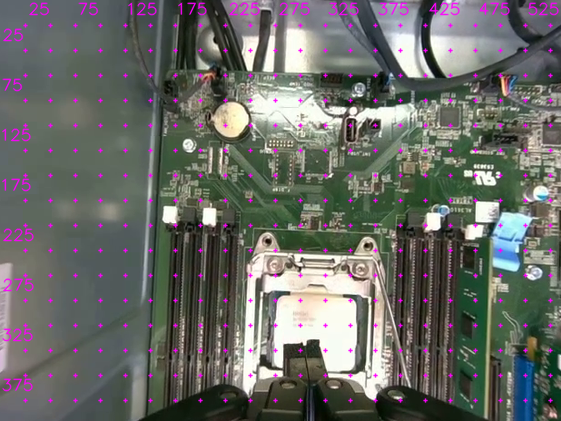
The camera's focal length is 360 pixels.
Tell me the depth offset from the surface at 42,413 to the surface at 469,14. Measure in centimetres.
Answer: 10.2
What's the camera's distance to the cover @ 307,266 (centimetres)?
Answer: 19.4
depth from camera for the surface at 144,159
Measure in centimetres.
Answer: 19.0
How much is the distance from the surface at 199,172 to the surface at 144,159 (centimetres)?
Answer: 3.0
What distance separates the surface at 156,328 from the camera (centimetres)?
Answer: 19.9
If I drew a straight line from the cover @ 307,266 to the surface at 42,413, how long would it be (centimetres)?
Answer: 12.6
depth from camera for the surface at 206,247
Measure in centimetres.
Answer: 19.7
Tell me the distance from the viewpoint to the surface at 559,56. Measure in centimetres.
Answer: 20.3
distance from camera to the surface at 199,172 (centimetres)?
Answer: 20.3
